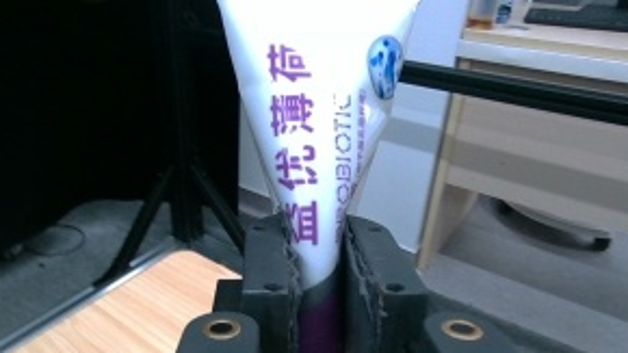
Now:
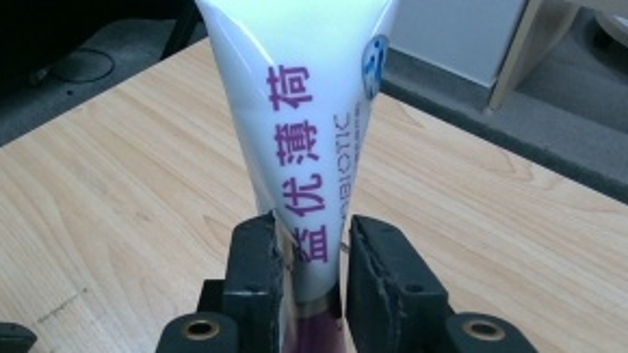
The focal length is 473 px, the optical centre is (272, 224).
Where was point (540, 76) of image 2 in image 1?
[458, 240]
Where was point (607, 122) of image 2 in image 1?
[518, 278]
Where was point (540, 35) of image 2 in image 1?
[451, 209]
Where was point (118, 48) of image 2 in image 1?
[89, 223]
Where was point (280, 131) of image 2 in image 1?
moved
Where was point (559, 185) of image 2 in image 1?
out of view
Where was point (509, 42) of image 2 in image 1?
[425, 217]
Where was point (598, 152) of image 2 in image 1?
[514, 306]
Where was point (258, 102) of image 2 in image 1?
moved
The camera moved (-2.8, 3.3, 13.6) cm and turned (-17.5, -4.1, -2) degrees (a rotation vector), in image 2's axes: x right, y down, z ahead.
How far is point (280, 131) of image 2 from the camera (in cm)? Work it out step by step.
Same point in image 1: it moved, so can't triangulate
Estimated depth ~ 8.2 cm
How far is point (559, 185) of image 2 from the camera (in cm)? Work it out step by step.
Same point in image 1: out of view, so can't triangulate
Estimated depth ~ 30.8 cm
